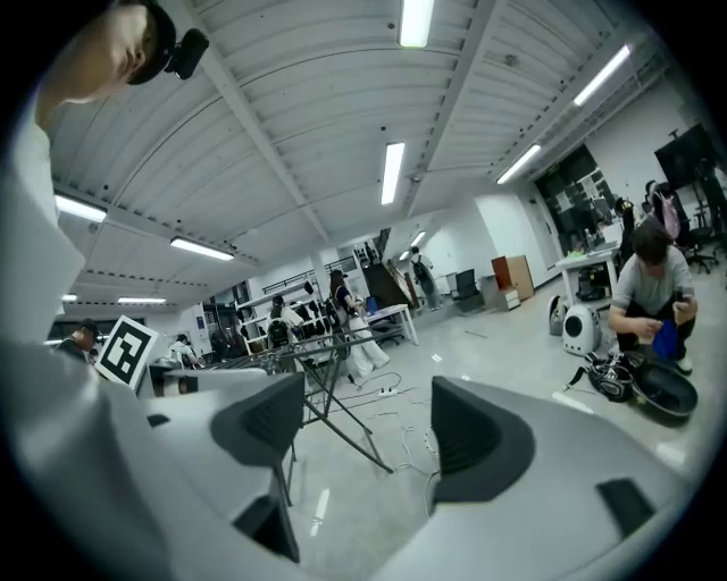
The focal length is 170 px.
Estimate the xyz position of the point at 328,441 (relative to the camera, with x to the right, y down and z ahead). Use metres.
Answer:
(-0.321, 1.240, 1.145)

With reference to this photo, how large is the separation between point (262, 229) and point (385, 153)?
2.505 meters

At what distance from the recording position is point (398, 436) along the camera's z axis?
1.032 m

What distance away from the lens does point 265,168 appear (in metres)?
1.596

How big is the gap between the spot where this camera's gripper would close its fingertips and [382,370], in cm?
251.4

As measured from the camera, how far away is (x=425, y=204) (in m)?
3.899

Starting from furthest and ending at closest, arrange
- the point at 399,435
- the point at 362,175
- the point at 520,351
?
the point at 362,175, the point at 520,351, the point at 399,435

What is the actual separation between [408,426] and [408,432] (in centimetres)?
7.6

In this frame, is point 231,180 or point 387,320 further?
point 387,320

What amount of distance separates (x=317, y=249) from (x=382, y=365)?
298.4 centimetres

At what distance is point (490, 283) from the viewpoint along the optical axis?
10.258 feet

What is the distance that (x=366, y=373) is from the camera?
241.6cm

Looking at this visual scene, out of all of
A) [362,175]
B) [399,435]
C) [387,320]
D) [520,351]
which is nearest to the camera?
[399,435]

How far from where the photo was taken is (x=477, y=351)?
1.858 meters

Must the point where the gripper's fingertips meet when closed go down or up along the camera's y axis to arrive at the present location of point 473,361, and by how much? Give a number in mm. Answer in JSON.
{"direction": "down", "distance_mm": 712}

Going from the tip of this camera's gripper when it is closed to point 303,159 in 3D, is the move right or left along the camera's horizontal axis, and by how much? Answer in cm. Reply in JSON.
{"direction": "left", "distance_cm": 76.5}

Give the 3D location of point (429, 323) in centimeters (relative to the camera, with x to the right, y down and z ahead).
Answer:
(150.2, 72.8, 393.5)

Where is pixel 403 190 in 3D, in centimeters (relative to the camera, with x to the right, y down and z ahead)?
(72.5, -206.2, 305.7)

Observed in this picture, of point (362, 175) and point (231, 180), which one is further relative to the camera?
point (362, 175)

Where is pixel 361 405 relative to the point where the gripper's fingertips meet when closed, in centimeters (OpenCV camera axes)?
(-5.1, 112.5, 150.4)

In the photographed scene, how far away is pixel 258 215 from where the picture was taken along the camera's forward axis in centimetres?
236.2

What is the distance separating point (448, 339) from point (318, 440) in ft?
7.638

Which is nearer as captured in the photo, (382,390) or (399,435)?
(399,435)

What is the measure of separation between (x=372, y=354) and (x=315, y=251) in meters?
2.736

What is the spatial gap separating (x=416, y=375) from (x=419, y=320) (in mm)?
2182

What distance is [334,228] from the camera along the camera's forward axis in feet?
12.575

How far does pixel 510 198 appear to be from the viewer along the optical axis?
3057 mm
